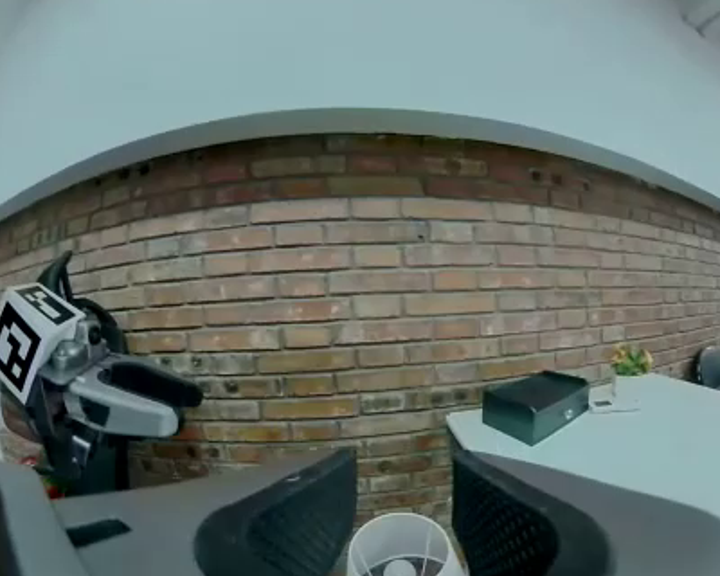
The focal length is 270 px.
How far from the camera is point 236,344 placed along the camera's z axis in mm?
640

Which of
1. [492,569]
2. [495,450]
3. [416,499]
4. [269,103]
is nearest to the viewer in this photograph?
[492,569]

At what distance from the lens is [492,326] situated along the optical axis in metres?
0.633

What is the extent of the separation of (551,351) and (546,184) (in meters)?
0.483

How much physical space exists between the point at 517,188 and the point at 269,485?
811 mm

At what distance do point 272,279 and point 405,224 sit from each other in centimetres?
34.2

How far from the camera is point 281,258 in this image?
2.134 feet

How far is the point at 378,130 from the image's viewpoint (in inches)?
23.65

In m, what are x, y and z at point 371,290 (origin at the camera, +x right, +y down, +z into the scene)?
(0.027, 0.006, 0.642)

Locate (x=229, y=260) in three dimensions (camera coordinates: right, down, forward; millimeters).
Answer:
(-317, -71, 653)

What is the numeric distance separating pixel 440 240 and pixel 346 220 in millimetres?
230

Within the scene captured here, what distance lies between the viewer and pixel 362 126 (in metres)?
0.588

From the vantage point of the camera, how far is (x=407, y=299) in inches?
25.20

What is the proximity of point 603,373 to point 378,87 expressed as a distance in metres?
1.001

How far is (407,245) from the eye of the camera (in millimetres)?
648

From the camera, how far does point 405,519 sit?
33.7cm

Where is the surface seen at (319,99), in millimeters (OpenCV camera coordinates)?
(-92, -385, 518)

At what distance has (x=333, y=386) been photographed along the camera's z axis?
0.631 metres

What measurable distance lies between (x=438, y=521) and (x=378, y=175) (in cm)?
97.6

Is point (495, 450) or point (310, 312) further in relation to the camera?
point (310, 312)

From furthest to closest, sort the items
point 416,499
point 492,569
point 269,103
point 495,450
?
point 416,499 → point 269,103 → point 495,450 → point 492,569

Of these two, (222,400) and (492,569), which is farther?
(222,400)

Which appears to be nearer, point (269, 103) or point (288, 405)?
point (269, 103)
